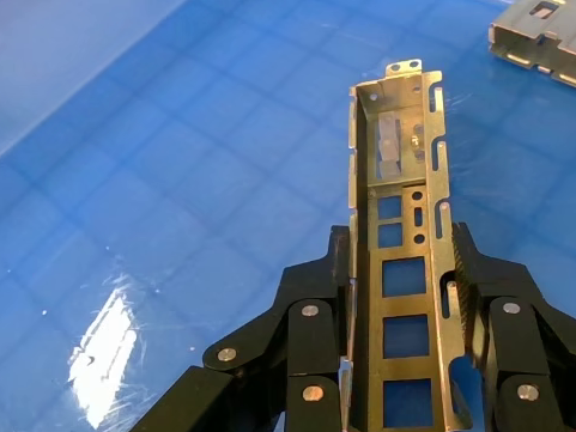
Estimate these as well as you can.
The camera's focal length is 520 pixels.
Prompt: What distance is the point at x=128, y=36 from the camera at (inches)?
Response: 11.8 in

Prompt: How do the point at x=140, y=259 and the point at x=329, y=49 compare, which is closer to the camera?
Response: the point at x=140, y=259

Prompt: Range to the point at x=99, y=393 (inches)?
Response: 7.5 in

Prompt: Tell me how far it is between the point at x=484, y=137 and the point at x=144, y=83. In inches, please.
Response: 6.8 in

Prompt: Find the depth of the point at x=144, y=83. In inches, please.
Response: 11.1 in

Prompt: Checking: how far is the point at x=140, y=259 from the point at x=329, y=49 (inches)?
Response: 5.1 in

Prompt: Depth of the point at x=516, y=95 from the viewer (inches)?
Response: 8.1 in

